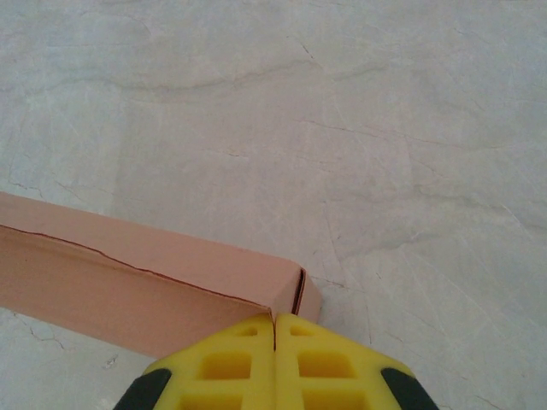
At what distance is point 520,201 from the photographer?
0.687ft

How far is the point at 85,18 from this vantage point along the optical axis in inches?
14.30

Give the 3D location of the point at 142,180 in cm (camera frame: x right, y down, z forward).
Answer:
(-10.2, -2.0, 26.8)

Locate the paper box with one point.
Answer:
[128, 273]

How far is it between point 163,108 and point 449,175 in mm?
234

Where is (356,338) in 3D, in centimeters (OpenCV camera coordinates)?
(5.2, 7.8, 19.8)

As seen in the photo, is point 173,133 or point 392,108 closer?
point 392,108

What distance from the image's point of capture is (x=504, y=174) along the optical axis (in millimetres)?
217

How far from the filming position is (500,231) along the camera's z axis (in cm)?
20.5

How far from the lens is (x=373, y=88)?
10.27 inches

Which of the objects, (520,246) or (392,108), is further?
(392,108)

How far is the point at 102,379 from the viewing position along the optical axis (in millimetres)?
216

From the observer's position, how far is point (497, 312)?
0.621 ft

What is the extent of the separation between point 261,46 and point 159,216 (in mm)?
175

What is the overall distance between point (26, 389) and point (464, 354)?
27.7cm

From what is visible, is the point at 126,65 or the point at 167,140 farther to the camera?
the point at 126,65

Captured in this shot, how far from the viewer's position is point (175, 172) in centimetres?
26.5

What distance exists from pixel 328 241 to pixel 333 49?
0.168m
